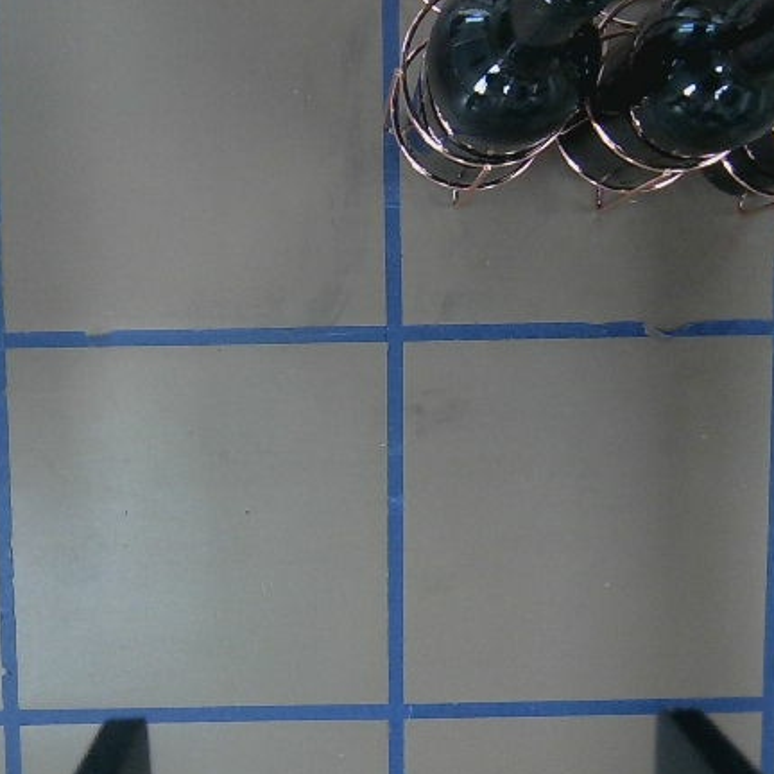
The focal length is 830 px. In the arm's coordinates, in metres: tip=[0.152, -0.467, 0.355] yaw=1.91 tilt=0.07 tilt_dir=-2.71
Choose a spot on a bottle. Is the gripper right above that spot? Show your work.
Bottle: at (696, 88)
Spot straight below the gripper: (361, 505)
Error right in the image ≈ 0.135 m
Error up in the image ≈ 0.189 m
Image right, in the arm's axes = (cos(yaw), sin(yaw)) = (cos(1.91), sin(1.91)) = (-0.333, 0.943)
Image up, in the arm's axes = (-sin(yaw), cos(yaw)) = (-0.943, -0.333)
Move = error right × image right + error up × image up = 0.135 × (-0.333, 0.943) + 0.189 × (-0.943, -0.333) = (-0.223, 0.064) m
Target = tip + move = (0.152, -0.467) + (-0.223, 0.064) = (-0.071, -0.403) m
Distance to move = √((-0.223)² + 0.064²) = 0.232 m
Lined up (within 0.02 m)? 0.232 ≥ 0.02, so no
